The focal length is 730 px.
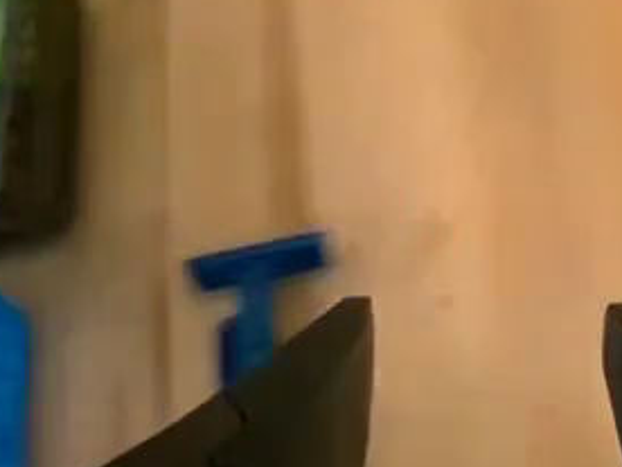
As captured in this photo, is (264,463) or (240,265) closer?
(264,463)

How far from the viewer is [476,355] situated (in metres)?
0.190

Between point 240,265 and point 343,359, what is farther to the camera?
point 240,265

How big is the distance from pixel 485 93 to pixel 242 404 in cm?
16.0

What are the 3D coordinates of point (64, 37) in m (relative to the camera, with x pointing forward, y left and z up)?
(0.238, 0.075, 0.061)

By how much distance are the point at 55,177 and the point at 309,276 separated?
0.079 metres

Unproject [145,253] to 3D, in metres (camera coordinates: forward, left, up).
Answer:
(0.225, 0.047, -0.006)

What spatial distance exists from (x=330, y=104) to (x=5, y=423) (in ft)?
0.405

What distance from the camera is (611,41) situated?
0.205 metres

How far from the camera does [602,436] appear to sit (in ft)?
0.577

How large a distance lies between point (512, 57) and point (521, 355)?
0.089 meters

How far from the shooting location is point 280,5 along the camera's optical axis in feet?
0.784

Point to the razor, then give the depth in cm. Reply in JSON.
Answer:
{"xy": [244, 298], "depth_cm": 20.3}

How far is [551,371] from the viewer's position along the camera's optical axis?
184 millimetres

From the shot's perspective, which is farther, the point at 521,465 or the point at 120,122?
the point at 120,122

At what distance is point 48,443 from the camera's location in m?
0.215

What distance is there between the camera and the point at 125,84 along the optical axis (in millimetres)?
245

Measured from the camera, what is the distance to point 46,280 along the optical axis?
231 mm
